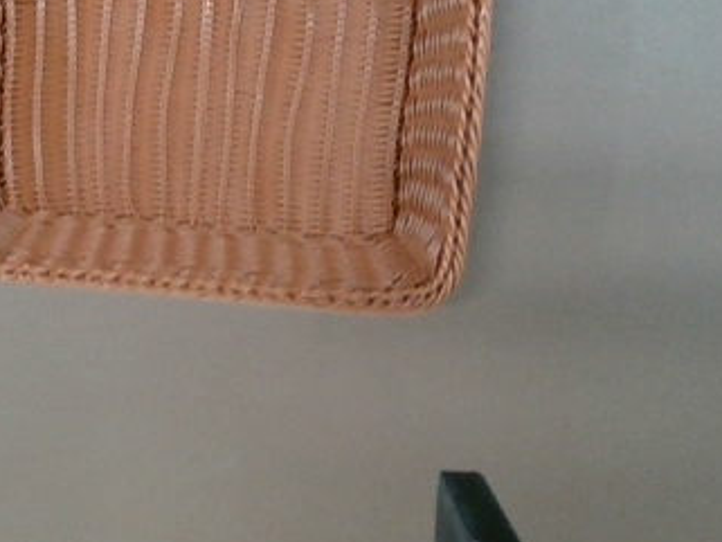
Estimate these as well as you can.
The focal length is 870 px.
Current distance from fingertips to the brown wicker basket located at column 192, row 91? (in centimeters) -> ~45 centimeters.
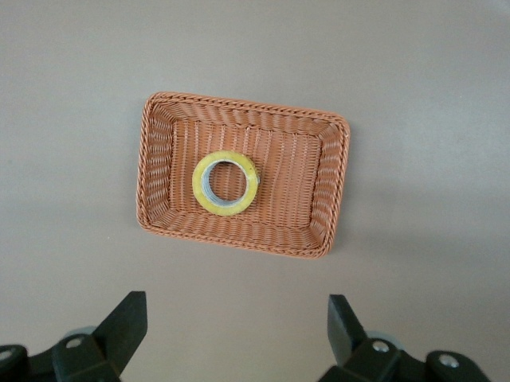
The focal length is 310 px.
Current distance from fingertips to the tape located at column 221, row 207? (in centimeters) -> ~39 centimeters.
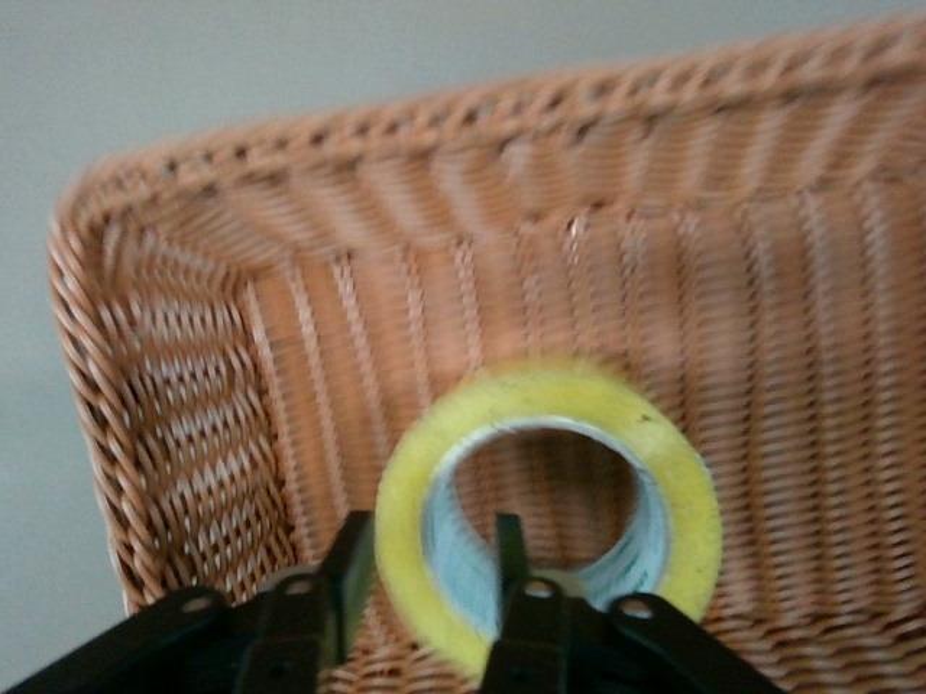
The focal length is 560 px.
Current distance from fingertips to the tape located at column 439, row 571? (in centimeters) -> ~3 centimeters.
